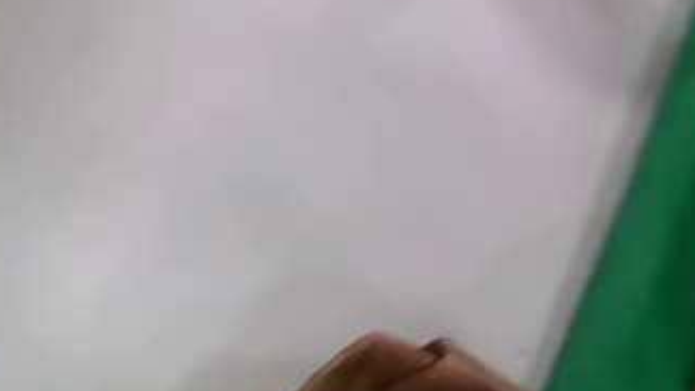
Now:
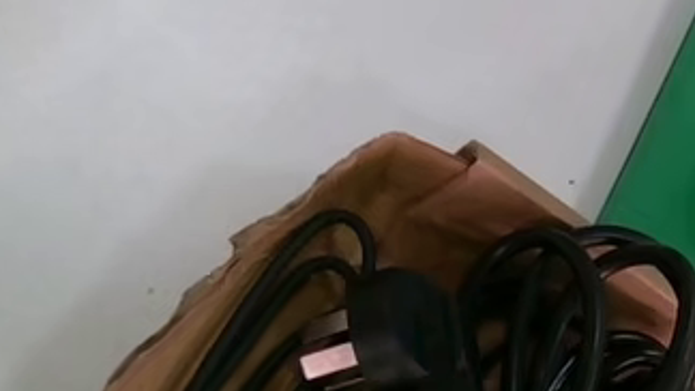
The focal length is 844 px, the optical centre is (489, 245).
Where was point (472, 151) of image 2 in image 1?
[440, 346]
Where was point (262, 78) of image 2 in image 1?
[256, 276]
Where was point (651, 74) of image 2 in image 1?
[588, 248]
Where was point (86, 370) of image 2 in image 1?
out of view
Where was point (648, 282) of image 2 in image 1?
out of view
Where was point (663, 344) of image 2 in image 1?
out of view
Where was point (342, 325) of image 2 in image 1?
out of view
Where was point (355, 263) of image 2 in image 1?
out of view
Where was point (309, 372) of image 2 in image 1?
out of view
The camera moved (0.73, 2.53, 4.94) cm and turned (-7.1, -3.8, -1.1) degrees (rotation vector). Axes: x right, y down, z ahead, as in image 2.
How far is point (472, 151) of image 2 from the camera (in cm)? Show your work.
In image 1: (440, 346)
Lens distortion: small
Corrected for the turn = (440, 346) rotated by (7.1, 3.8, 1.1) degrees = (495, 240)
Disparity in y = 240 − 151 = 89 px
Pixels from centre = 240 − 245 = -5 px
Depth = (focal length × move down − pixels from centre × move ahead) ÷ disparity = (844 × 2.53 − (-5) × 4.94) ÷ 89 = (2135.32 − (-24.7)) ÷ 89 = 2160.02 ÷ 89 = 24.3 cm
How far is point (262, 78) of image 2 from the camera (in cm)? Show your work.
In image 1: (256, 276)
Lens distortion: small
Corrected for the turn = (256, 276) rotated by (7.1, 3.8, 1.1) degrees = (315, 168)
Disparity in y = 168 − 78 = 90 px
Pixels from centre = 168 − 245 = -77 px
Depth = (focal length × move down − pixels from centre × move ahead) ÷ disparity = (844 × 2.53 − (-77) × 4.94) ÷ 90 = (2135.32 − (-380.38)) ÷ 90 = 2515.7 ÷ 90 = 28.0 cm
